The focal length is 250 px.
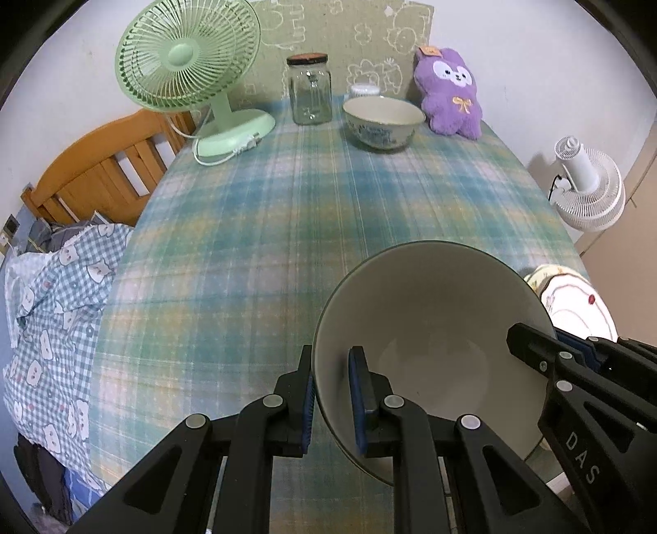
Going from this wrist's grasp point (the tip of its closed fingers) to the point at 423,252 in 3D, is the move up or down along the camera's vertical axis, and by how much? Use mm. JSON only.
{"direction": "up", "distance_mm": 53}

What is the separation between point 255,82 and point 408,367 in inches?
24.00

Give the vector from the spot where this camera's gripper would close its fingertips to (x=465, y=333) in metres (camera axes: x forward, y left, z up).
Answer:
(0.009, -0.084, 0.006)

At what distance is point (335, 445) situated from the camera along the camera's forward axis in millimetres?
176

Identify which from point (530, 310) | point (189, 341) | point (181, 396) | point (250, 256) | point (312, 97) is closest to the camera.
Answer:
point (530, 310)

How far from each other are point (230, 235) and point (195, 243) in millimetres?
48

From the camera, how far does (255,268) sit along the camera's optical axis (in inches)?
10.07

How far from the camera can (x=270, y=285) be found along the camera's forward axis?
0.245 meters

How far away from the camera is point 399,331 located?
142 millimetres

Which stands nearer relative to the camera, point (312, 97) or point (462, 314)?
point (462, 314)

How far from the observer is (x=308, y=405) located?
3.13 inches

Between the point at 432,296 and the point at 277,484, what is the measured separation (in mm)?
190

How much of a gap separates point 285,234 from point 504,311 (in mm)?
228

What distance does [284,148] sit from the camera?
368 millimetres

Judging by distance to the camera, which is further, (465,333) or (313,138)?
(313,138)

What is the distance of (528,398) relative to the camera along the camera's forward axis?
3.73 inches

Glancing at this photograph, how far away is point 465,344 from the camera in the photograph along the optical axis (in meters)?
0.139

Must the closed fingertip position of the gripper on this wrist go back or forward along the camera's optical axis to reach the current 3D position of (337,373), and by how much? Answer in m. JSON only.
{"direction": "back", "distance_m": 0.027}

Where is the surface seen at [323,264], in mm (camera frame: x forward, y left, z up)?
(255, 8, 22)

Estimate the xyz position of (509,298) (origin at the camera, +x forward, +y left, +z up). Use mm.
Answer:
(119, -103, -7)

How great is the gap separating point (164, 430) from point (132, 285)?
186mm

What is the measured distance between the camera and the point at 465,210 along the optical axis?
0.956 feet

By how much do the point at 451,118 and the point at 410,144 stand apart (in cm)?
12.2

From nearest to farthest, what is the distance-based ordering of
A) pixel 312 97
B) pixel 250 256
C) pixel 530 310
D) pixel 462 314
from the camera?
pixel 530 310 < pixel 462 314 < pixel 250 256 < pixel 312 97

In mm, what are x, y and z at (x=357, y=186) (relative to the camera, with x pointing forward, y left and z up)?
(313, -35, 132)

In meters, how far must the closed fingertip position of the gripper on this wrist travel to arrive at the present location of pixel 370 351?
0.022

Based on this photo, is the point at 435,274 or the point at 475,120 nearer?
the point at 435,274
